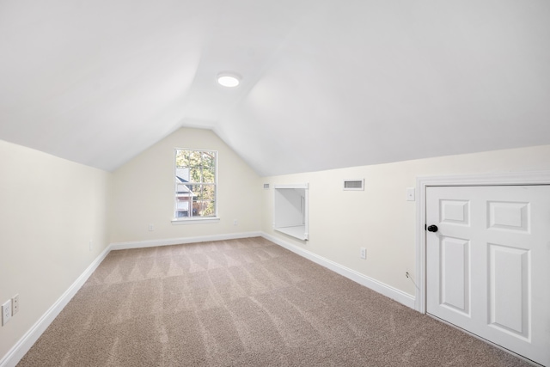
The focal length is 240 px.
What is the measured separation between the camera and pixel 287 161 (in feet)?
13.2

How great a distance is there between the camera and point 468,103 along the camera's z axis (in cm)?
162

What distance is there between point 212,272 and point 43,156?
2201 millimetres

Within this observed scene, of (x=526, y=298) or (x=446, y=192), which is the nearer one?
(x=526, y=298)

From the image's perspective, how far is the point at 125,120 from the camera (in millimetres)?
2469

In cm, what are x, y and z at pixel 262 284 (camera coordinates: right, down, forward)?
(-15, 120, 288)

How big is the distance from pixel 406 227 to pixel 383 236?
299 mm

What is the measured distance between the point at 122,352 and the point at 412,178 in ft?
9.12

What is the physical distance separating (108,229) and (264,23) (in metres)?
4.35

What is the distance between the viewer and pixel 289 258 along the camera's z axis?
3.90 meters

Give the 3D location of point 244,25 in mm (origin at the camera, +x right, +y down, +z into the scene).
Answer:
(-223, -1153, 1758)

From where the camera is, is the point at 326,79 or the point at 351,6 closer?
the point at 351,6

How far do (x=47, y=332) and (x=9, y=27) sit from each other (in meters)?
2.21

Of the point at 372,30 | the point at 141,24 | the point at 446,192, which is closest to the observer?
the point at 141,24

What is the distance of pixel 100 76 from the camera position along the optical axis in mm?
1479

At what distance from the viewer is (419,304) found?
2229mm

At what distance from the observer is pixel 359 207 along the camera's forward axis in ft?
9.56

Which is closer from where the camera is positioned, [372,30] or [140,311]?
[372,30]

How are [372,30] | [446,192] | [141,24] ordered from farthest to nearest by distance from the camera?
[446,192] > [372,30] > [141,24]

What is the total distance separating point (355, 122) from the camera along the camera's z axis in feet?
7.73

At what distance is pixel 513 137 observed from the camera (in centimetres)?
163

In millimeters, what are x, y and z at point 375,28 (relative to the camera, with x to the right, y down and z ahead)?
(635, -980, 1527)

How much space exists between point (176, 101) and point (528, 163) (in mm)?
3347
